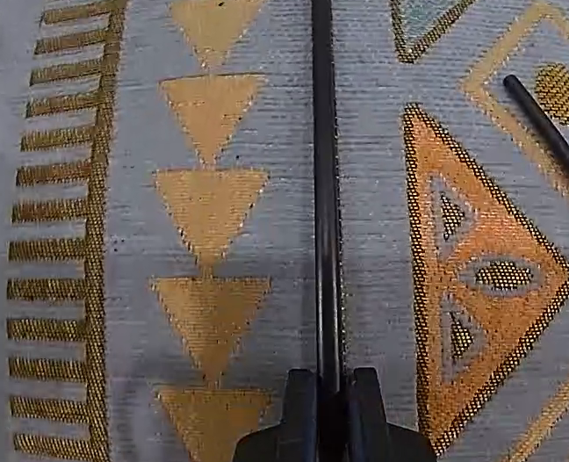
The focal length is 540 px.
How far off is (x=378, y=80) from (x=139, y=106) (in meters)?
0.064

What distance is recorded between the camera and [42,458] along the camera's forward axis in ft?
0.410

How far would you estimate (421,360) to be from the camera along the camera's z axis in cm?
12.0

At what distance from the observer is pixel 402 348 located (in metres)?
0.121

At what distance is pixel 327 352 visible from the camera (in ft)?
0.396

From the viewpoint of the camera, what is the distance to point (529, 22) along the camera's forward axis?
0.134 meters

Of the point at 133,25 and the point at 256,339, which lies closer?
the point at 256,339

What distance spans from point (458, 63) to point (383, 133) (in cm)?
3.0

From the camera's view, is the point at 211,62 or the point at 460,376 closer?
the point at 460,376

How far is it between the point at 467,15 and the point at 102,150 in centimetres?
10.6

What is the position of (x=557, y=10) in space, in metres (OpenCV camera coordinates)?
(0.078, -0.065, 0.134)

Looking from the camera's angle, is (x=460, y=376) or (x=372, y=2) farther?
(x=372, y=2)

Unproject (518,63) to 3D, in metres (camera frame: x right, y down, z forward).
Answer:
(0.063, -0.046, 0.132)

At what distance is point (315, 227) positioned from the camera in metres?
0.129

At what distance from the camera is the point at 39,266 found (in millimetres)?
135

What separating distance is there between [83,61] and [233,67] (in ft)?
0.151

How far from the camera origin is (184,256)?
0.131 m

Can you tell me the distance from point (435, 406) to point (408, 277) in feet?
0.102

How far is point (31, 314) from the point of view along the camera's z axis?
133 millimetres

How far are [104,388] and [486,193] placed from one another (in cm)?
10.6

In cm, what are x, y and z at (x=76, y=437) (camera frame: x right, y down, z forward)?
(-5.4, 5.2, 12.5)
